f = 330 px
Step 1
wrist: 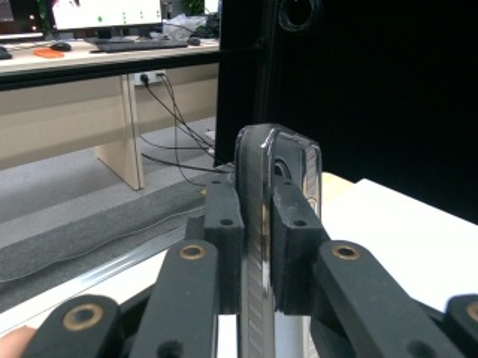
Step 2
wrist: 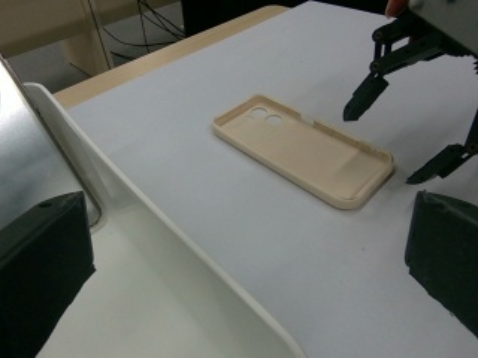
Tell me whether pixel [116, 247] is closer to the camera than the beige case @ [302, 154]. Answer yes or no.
yes
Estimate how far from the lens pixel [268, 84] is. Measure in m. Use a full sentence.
The camera is separated from pixel [268, 84] by 0.42 m.
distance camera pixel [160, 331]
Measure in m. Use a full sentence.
From the viewpoint of this photo, pixel [160, 331] is 0.20 m away.
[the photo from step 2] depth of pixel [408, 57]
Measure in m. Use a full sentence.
The camera depth at pixel [408, 57] is 0.23 m.
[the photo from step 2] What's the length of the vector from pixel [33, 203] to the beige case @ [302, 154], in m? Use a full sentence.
As the crow flies, pixel [33, 203] to the beige case @ [302, 154] is 0.23 m.
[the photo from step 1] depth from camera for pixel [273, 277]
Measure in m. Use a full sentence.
The estimated depth of pixel [273, 277] from the camera is 0.09 m.
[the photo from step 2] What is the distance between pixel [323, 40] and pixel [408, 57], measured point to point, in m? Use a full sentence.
Taking depth into account, pixel [323, 40] and pixel [408, 57] are 0.30 m apart.
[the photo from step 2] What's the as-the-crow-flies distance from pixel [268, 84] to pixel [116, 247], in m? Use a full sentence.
distance from pixel [268, 84] to pixel [116, 247] is roughly 0.28 m
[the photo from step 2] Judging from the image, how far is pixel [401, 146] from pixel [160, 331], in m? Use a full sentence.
Pixel [160, 331] lies at a distance from pixel [401, 146] of about 0.27 m.
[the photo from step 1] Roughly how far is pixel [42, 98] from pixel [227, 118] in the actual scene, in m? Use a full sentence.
Between pixel [42, 98] and pixel [227, 118], the distance is 0.81 m.
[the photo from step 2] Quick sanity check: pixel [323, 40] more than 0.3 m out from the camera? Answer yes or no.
yes
